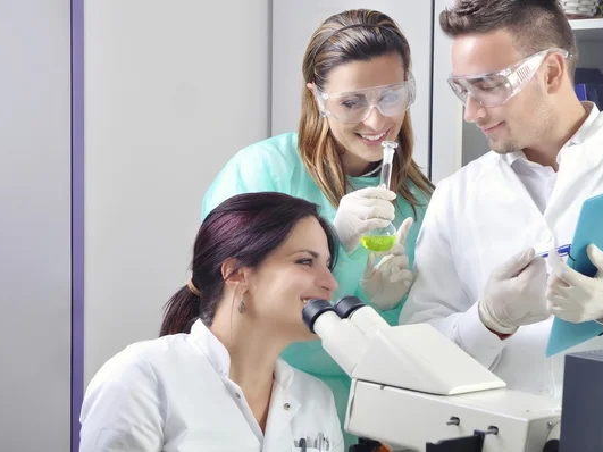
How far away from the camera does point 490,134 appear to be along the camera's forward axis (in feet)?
5.99

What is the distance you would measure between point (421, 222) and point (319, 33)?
0.53 meters

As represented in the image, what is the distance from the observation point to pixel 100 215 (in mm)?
2576

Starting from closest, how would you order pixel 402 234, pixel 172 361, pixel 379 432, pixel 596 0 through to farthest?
pixel 379 432 → pixel 172 361 → pixel 402 234 → pixel 596 0

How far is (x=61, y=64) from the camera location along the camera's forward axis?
2.47 meters

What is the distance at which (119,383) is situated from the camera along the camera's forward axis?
1483 mm

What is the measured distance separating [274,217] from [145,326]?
1.20m

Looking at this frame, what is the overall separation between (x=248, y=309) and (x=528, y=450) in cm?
83

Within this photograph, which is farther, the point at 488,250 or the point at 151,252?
the point at 151,252

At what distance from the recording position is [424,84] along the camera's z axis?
2660 millimetres

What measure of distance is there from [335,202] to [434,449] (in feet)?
3.97

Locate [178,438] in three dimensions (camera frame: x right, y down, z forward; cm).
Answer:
(-21, 37, 149)

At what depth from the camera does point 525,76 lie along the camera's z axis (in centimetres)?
175

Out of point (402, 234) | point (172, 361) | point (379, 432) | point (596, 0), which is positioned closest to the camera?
point (379, 432)

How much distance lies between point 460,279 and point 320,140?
49 cm

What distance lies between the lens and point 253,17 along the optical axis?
3.00 metres

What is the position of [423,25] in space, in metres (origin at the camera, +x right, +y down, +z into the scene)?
(0.38, -0.63, 2.67)

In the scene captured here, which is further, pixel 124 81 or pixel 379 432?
pixel 124 81

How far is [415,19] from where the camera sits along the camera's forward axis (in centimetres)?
268

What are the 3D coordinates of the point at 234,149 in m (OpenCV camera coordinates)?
(-0.24, -0.27, 3.01)

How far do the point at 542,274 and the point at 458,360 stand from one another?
1.83ft

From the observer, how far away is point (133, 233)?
2692 millimetres
